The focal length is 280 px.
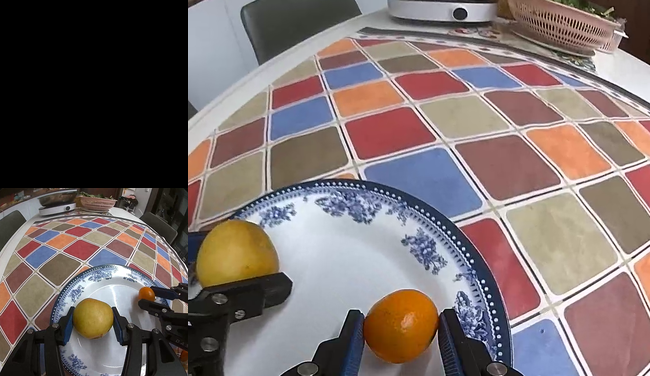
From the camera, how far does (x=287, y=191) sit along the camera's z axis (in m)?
0.18

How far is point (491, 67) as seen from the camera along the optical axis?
35.3 centimetres

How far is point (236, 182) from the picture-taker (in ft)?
0.69

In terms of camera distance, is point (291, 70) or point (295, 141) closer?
point (295, 141)

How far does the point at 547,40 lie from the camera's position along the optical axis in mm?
438

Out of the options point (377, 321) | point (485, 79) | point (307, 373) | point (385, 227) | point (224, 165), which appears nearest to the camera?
point (307, 373)

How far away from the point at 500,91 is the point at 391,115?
0.13 meters

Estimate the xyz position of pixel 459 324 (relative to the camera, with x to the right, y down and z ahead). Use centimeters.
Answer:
(1.6, 5.0, 9.2)

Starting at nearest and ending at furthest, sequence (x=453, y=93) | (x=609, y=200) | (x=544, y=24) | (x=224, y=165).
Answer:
(x=609, y=200), (x=224, y=165), (x=453, y=93), (x=544, y=24)

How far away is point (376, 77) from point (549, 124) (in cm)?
20.7

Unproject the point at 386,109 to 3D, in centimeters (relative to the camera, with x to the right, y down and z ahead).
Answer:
(-3.1, -8.1, 27.4)

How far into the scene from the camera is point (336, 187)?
7.13 inches

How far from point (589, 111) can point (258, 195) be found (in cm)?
36.8

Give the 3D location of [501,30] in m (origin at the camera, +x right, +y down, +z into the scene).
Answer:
(0.178, -0.347, 0.512)

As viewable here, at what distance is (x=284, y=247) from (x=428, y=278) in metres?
0.09

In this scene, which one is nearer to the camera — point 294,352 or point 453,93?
point 294,352

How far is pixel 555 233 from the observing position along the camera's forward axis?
0.559ft

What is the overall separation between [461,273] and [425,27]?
20.79 inches

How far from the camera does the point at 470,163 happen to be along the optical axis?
21.4 centimetres

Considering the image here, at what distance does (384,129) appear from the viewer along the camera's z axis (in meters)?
0.25

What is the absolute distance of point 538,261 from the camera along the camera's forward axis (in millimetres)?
157

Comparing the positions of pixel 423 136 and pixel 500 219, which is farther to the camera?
pixel 423 136
